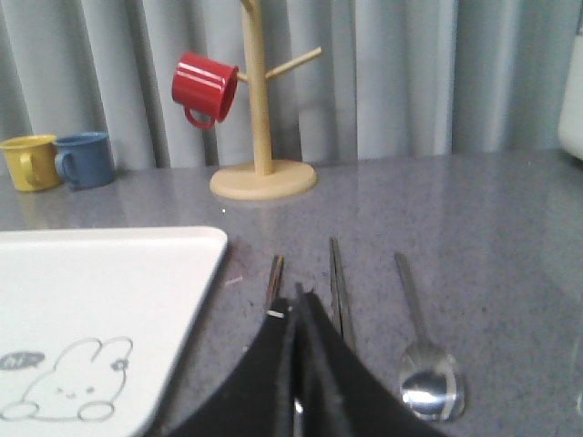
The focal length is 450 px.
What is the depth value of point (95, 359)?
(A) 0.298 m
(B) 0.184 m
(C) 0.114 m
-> (A)
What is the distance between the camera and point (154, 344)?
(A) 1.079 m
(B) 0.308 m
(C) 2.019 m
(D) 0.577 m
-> (B)
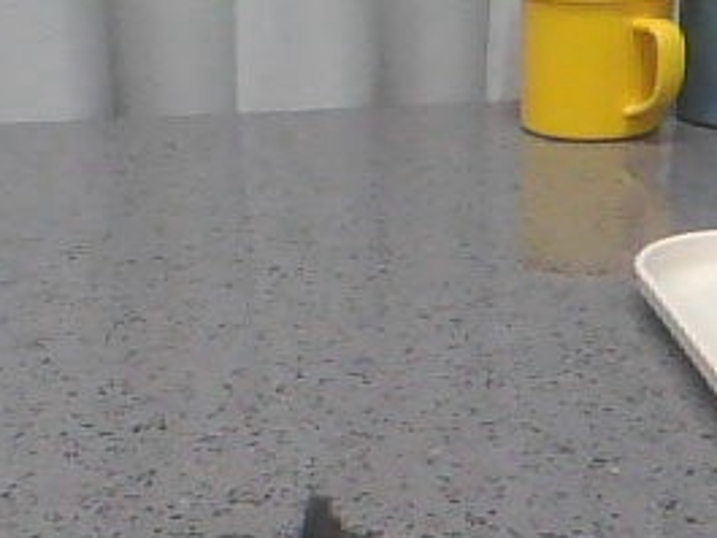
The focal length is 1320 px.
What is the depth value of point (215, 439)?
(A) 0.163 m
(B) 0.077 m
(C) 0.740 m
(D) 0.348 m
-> (D)
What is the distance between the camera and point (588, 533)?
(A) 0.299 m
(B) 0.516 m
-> (A)
